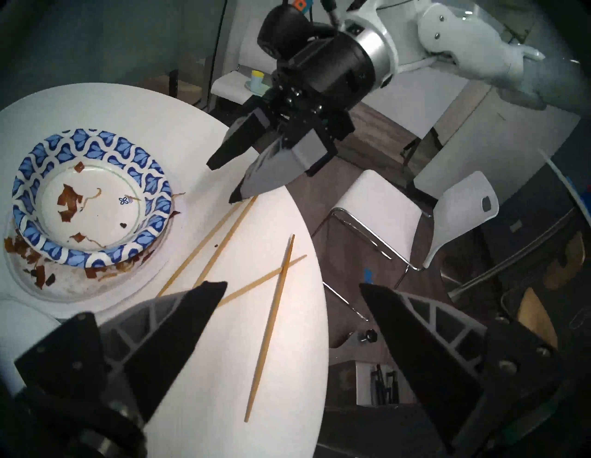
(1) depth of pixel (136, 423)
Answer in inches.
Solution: 1.8 in
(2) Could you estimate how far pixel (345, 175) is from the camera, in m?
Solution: 1.979 m
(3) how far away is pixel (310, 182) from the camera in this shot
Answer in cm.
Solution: 173.0 cm
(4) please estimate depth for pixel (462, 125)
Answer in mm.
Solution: 1556 mm
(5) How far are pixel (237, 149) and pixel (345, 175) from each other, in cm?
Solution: 184.6 cm
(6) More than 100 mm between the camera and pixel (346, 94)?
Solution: Yes
